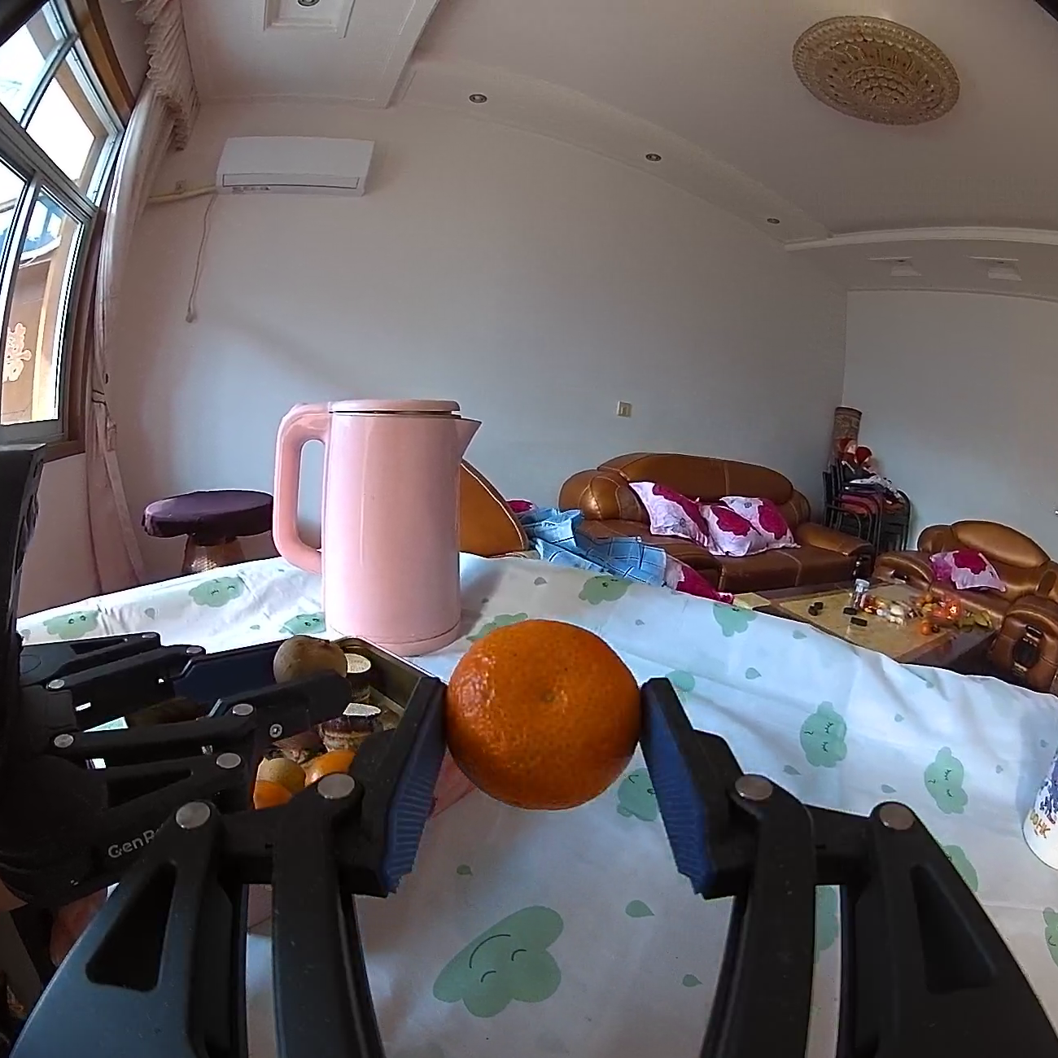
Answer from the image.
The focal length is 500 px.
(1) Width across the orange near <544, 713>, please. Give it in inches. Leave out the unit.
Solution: 1.7
